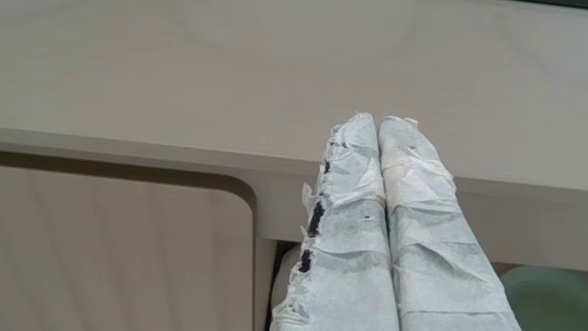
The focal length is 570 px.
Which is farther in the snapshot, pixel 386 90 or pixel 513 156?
pixel 386 90

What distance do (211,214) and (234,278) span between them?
0.079 meters

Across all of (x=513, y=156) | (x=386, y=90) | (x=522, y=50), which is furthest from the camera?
(x=522, y=50)

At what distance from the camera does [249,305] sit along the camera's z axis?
0.509 meters

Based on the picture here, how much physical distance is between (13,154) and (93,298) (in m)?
0.162

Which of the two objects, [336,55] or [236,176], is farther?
[336,55]

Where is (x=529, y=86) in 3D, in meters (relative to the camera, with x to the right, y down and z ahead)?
(0.200, -0.067, 0.475)

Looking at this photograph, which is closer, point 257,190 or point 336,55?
point 257,190

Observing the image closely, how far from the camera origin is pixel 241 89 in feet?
1.461

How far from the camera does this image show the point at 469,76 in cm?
48.0

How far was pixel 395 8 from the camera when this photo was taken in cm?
55.9

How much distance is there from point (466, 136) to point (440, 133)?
0.020 metres

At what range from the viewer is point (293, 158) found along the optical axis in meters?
0.391

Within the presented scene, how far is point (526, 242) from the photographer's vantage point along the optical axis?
0.440 meters

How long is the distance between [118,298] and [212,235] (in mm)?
131

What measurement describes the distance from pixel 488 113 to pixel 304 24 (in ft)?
0.611

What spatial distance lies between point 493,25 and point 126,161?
363 millimetres

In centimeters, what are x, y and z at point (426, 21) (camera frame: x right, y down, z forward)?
(12.7, -13.8, 54.3)

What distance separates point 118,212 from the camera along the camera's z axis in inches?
17.39

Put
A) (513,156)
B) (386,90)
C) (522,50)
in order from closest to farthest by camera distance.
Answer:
(513,156), (386,90), (522,50)

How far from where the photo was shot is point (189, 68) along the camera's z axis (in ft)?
1.510

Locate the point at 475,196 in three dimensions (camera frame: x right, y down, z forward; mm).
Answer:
(129, 22, 401)

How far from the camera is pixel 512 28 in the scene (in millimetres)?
547
